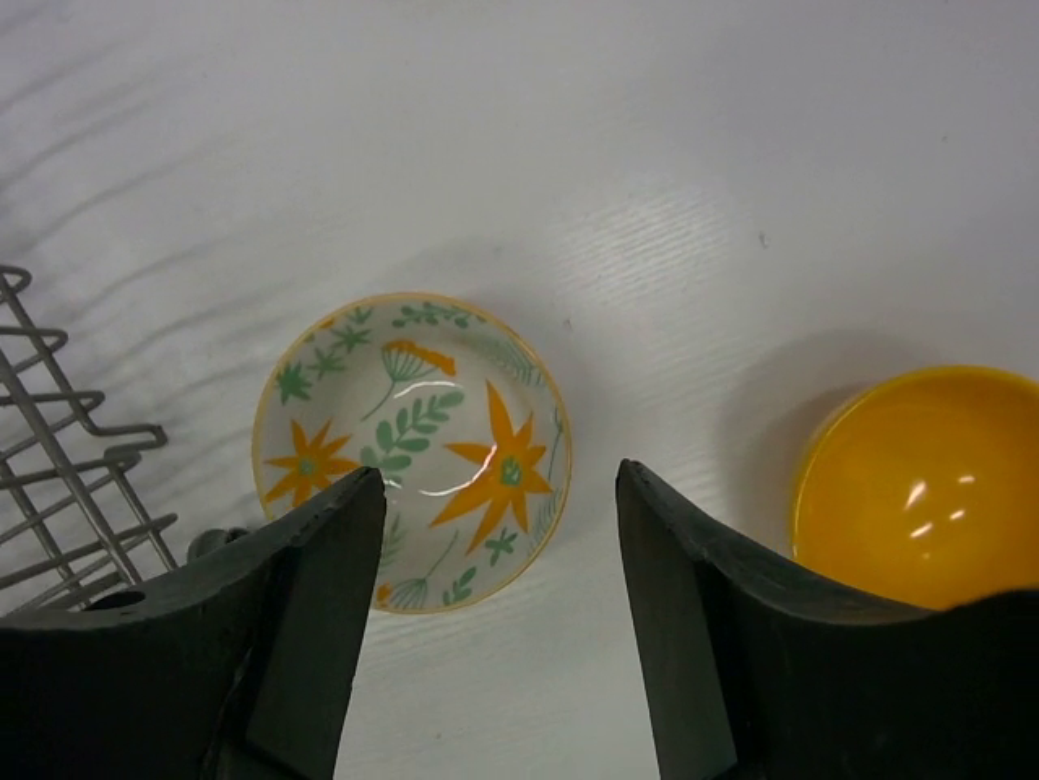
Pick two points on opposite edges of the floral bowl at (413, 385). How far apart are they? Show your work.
Physical span ≈ 11.9 cm
Edges: (295, 343), (540, 550)
Span in the image = √((540 - 295)² + (550 - 343)²) = 321 px
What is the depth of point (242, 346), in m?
0.295
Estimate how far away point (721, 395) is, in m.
0.282
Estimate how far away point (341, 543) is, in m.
0.113
